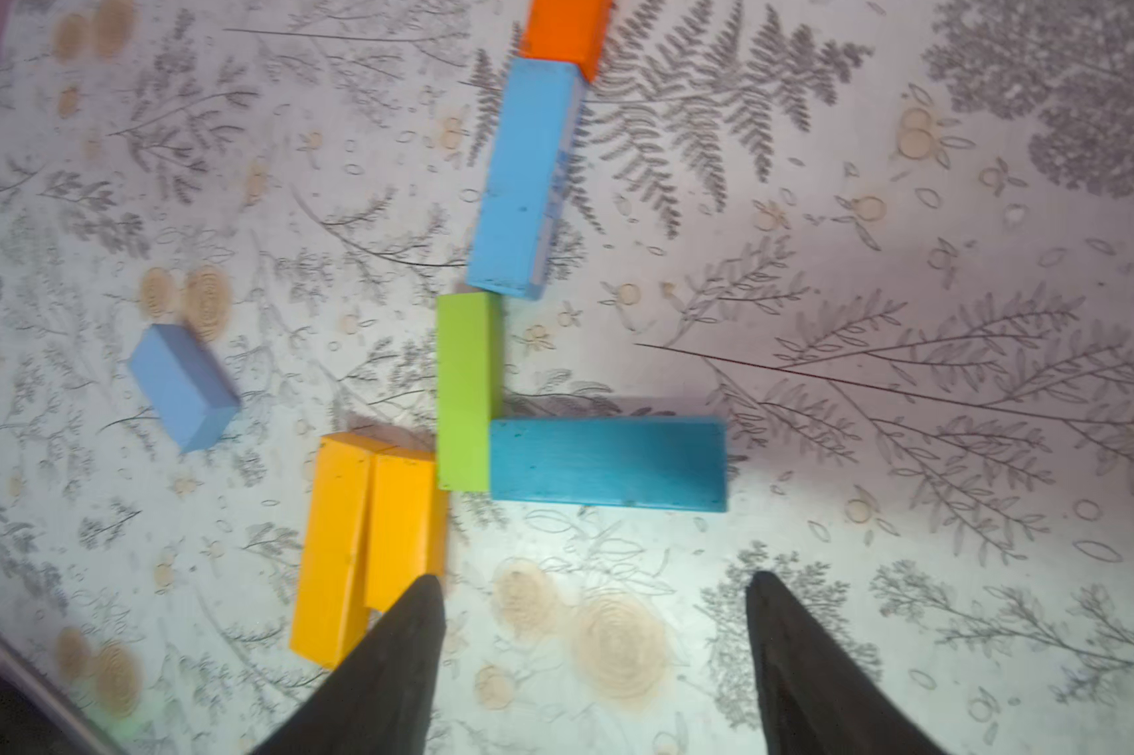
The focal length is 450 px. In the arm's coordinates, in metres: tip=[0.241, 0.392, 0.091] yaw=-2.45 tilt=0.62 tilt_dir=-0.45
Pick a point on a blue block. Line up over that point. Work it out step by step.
Blue block: at (654, 463)
Going straight down, the gripper lands at: (653, 510)
Gap right in the picture ≈ 0.003 m
Gap up in the picture ≈ 0.019 m
Picture right, in the arm's axes = (cos(yaw), sin(yaw)) = (cos(-2.45), sin(-2.45)) = (-0.770, -0.638)
Picture up, in the arm's axes = (-sin(yaw), cos(yaw)) = (0.638, -0.770)
Move = gap right × picture right + gap up × picture up = 0.003 × (-0.770, -0.638) + 0.019 × (0.638, -0.770) = (0.010, -0.017) m
Target = tip + move = (0.241, 0.392) + (0.010, -0.017) = (0.251, 0.375) m
Length of the move = √(0.010² + (-0.017)²) = 0.01972 m
Already lined up (within 0.02 m)? 0.01972 < 0.02, so yes
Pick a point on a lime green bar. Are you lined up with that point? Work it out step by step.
Lime green bar: at (469, 314)
Going straight down, the gripper lands at: (653, 510)
Gap right in the picture ≈ -0.072 m
Gap up in the picture ≈ 0.071 m
Picture right, in the arm's axes = (cos(yaw), sin(yaw)) = (cos(-2.45), sin(-2.45)) = (-0.770, -0.638)
Picture up, in the arm's axes = (-sin(yaw), cos(yaw)) = (0.638, -0.770)
Move = gap right × picture right + gap up × picture up = -0.072 × (-0.770, -0.638) + 0.071 × (0.638, -0.770) = (0.101, -0.009) m
Target = tip + move = (0.241, 0.392) + (0.101, -0.009) = (0.342, 0.383) m
Length of the move = √(0.101² + (-0.009)²) = 0.101 m
Lined up (within 0.02 m)? 0.101 ≥ 0.02, so no
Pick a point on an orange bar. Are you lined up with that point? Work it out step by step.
Orange bar: at (570, 26)
Going straight down, the gripper lands at: (653, 510)
Gap right in the picture ≈ -0.028 m
Gap up in the picture ≈ 0.174 m
Picture right, in the arm's axes = (cos(yaw), sin(yaw)) = (cos(-2.45), sin(-2.45)) = (-0.770, -0.638)
Picture up, in the arm's axes = (-sin(yaw), cos(yaw)) = (0.638, -0.770)
Move = gap right × picture right + gap up × picture up = -0.028 × (-0.770, -0.638) + 0.174 × (0.638, -0.770) = (0.133, -0.116) m
Target = tip + move = (0.241, 0.392) + (0.133, -0.116) = (0.374, 0.276) m
Length of the move = √(0.133² + (-0.116)²) = 0.176 m
Lined up (within 0.02 m)? 0.176 ≥ 0.02, so no
